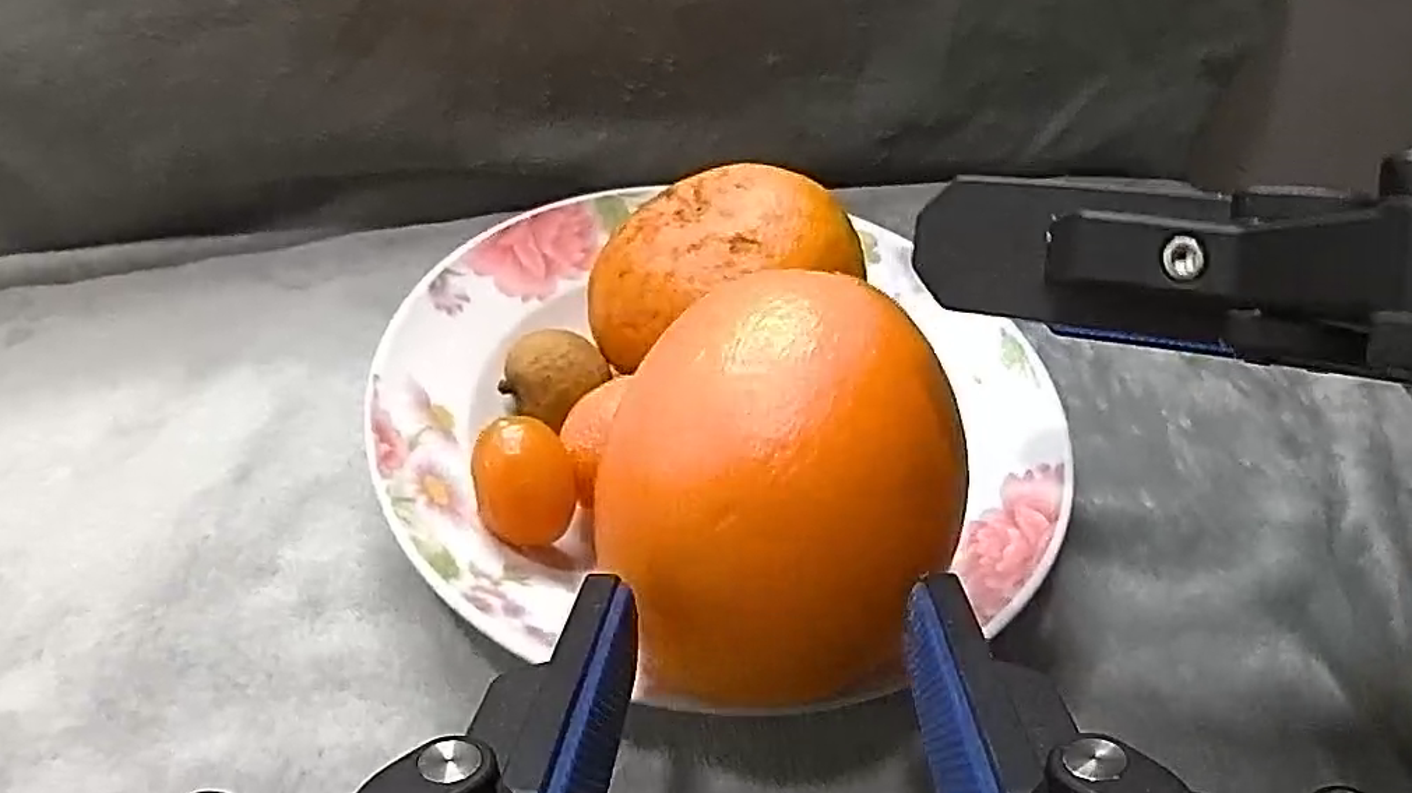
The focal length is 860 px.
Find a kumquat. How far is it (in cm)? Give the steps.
Location: (521, 479)
Edges: (524, 418), (524, 545)
Apparent size = 545 − 418 = 127 px
Physical size ≈ 2.7 cm
Depth = focal length × physical size ÷ apparent size = 860 × 2.7 ÷ 127 = 18.3 cm
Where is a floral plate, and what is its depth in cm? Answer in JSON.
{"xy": [1021, 525], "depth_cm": 19.7}
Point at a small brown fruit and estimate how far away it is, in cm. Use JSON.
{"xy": [553, 379], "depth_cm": 21.1}
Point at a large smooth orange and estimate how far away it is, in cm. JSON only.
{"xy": [784, 483], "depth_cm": 12.1}
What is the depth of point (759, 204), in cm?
21.0
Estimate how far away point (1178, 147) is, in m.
0.412
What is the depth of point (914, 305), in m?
0.261
